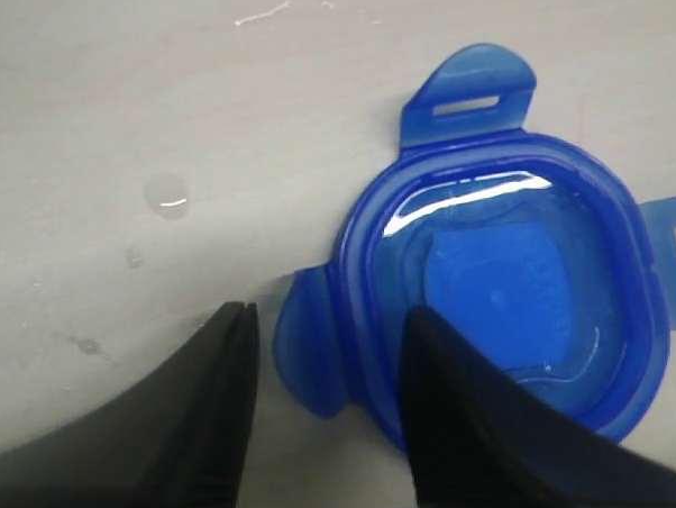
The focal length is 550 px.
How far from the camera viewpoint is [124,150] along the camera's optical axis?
0.463 feet

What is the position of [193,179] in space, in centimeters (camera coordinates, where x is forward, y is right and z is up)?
(14.3, -3.7, 1.9)

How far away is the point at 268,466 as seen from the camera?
140mm

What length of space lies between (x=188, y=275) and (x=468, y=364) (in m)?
0.077

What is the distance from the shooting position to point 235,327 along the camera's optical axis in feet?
0.351

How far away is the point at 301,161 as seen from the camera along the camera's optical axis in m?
0.147

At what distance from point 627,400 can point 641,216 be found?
0.155 feet

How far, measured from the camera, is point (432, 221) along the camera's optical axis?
145 millimetres

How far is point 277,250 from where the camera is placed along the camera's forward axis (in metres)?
0.144

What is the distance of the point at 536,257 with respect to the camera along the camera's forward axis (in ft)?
0.483

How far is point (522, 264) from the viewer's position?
0.147m

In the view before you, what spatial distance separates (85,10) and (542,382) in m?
0.152

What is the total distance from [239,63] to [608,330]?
120 millimetres

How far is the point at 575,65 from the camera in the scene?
0.158m

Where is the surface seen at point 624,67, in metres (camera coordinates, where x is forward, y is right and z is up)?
(0.160, 0.084, 0.054)

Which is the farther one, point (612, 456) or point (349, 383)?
point (349, 383)

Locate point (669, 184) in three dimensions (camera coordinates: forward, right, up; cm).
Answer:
(15.9, 9.5, 2.0)

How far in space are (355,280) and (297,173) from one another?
3.3 cm

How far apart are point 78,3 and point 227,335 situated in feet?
0.334

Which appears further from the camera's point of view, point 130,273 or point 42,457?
point 130,273

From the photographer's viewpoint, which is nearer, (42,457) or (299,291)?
(42,457)
